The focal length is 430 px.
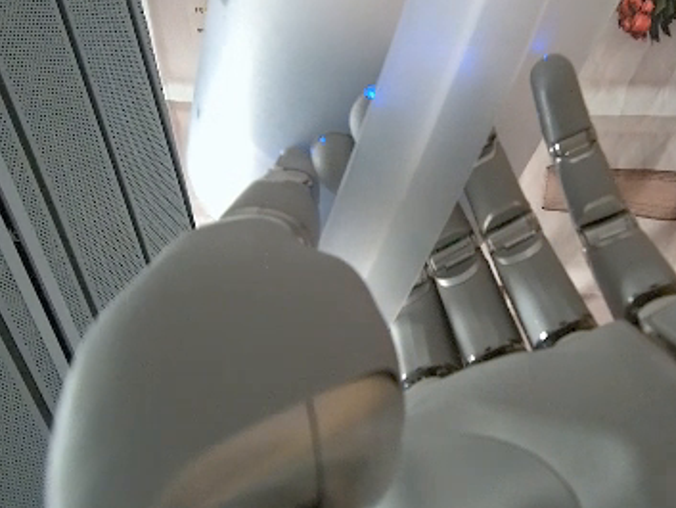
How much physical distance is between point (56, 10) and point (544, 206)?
1.373 meters

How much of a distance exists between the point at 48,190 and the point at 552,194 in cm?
129.5

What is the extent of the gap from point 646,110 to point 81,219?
1.404 m

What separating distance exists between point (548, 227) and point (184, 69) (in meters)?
0.592

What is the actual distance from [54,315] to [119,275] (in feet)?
0.607

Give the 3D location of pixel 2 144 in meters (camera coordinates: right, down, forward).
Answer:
(-0.788, -0.246, 1.229)

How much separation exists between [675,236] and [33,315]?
143.1 cm

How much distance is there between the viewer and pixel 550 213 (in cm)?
48.1

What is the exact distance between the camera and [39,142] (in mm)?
1284

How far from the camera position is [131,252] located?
1464 millimetres

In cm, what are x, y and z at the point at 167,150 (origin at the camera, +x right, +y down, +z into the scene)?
(-53.1, -31.1, 153.0)

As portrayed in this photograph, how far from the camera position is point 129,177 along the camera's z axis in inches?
57.16

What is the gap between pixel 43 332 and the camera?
1295 millimetres

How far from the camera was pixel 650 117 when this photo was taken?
39.4cm

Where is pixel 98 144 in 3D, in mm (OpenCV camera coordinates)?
(-659, -289, 1387)

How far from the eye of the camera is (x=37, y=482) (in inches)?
51.52

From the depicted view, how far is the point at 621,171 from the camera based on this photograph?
42.7 cm

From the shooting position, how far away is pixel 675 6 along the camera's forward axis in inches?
13.93
